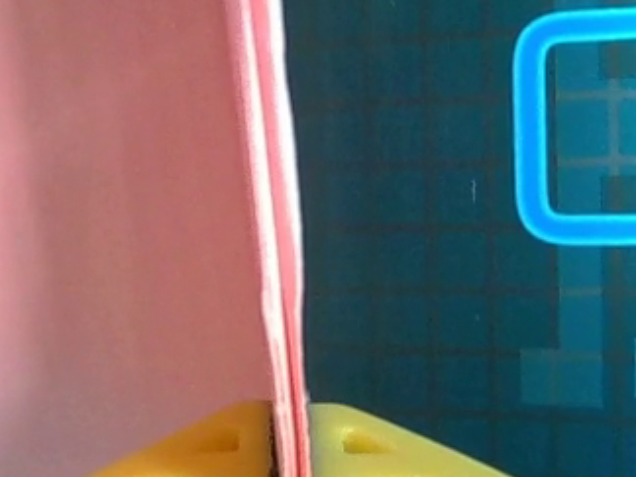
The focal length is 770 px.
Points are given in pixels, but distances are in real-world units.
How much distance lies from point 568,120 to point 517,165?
0.038 m

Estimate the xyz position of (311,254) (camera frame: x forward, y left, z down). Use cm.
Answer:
(47.8, 0.5, 0.9)

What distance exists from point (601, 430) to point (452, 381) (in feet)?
0.290

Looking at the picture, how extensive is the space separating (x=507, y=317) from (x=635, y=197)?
100mm

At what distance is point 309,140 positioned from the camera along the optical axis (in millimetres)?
468

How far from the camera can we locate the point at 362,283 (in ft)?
1.563

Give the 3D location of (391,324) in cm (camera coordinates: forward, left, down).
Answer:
(47.7, -4.4, 5.2)

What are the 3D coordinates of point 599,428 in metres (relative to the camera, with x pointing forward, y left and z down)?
(0.464, -0.163, 0.109)

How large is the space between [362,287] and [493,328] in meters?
0.081

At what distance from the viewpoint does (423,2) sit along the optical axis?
44.3cm

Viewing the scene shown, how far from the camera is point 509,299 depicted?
46.2cm

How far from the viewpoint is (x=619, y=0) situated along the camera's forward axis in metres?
0.424

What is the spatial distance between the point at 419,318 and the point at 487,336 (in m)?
0.041

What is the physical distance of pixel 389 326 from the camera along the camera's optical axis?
47.8 centimetres

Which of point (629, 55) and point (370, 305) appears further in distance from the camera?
point (370, 305)

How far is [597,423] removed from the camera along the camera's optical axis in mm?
464

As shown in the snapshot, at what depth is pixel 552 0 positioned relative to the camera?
1.411 feet

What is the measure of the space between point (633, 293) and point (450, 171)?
0.123m

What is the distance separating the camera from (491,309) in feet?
1.525
